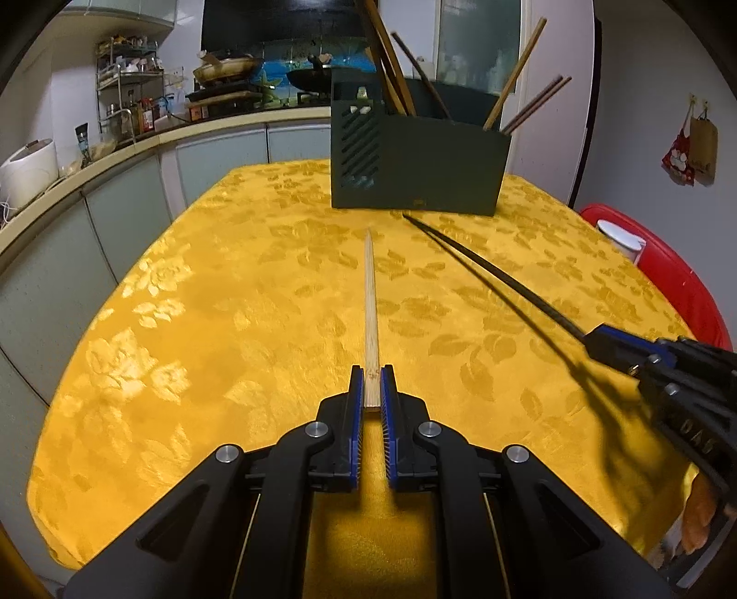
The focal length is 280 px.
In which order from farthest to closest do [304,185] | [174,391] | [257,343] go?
[304,185] → [257,343] → [174,391]

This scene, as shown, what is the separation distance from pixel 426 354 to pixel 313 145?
931mm

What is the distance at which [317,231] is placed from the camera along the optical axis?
0.269m

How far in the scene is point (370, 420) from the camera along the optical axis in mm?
128

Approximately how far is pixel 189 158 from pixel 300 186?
2.534 ft

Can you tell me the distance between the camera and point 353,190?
0.991 ft

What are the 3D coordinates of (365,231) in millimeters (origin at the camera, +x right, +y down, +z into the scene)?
(-3, -73, 271)

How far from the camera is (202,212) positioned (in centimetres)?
31.7

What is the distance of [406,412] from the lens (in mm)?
84

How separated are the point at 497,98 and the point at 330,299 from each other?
32.1 centimetres

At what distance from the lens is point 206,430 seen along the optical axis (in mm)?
115

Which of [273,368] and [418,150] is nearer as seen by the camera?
[273,368]

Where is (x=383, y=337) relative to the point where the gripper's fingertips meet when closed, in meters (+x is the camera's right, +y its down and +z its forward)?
(0.009, -0.016, 0.038)

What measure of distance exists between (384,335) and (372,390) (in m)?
0.053

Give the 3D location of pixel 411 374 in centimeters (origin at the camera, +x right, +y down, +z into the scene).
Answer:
(2.3, 3.7, 14.9)

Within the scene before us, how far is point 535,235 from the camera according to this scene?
30.1 cm

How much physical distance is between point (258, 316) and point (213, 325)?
0.032m

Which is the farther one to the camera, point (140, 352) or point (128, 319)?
point (128, 319)

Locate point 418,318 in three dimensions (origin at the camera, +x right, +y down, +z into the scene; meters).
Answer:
(0.033, 0.008, 0.183)

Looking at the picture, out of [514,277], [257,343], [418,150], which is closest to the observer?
[257,343]

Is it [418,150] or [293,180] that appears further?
[293,180]

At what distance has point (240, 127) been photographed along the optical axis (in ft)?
2.497

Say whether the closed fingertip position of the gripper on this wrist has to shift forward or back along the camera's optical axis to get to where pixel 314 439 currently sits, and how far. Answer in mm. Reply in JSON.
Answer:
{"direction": "back", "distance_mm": 62}

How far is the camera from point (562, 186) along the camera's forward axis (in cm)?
76.6

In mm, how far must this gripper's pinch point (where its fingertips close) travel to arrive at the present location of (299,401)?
36

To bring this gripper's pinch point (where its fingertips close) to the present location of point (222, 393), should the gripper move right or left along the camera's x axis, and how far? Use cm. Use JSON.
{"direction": "left", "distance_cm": 7.7}

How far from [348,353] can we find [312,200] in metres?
0.244
